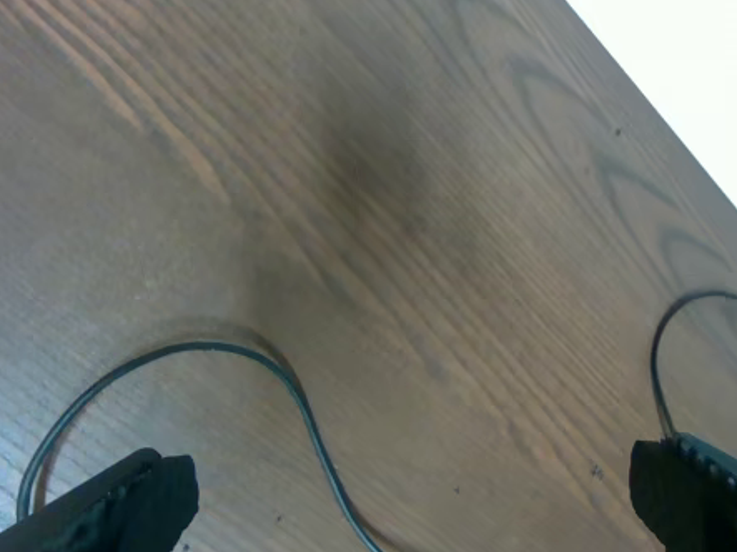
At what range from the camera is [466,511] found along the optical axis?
1.173 feet

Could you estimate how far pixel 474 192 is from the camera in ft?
1.313

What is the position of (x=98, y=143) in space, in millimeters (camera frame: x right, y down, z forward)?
(-146, -72, 306)

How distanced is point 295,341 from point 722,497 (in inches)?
10.93

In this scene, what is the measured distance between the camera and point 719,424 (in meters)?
0.471

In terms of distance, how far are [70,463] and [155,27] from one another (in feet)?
0.805

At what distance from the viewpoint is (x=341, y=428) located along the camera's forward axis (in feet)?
1.094

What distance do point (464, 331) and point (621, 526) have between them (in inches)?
8.16

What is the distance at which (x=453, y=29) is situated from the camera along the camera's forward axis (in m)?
0.416

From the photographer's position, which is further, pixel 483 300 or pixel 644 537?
pixel 644 537

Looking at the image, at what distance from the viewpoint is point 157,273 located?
0.307 meters

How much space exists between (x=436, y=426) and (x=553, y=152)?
0.244m

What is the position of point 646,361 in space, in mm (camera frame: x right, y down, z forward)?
(238, 74, 445)

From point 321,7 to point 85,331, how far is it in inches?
10.05

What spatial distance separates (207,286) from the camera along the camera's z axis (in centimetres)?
31.6

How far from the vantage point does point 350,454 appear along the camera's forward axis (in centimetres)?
33.3

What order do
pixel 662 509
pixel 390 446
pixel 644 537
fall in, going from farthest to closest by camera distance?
1. pixel 644 537
2. pixel 390 446
3. pixel 662 509

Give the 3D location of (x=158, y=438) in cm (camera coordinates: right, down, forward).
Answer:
(-11.1, 8.6, 29.4)

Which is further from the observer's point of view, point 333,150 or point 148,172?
point 333,150

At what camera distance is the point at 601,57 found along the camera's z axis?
47.9cm

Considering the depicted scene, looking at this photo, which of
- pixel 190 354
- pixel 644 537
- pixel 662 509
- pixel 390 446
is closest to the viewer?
pixel 662 509

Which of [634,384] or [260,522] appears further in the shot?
[634,384]

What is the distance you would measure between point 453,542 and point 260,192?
258 millimetres
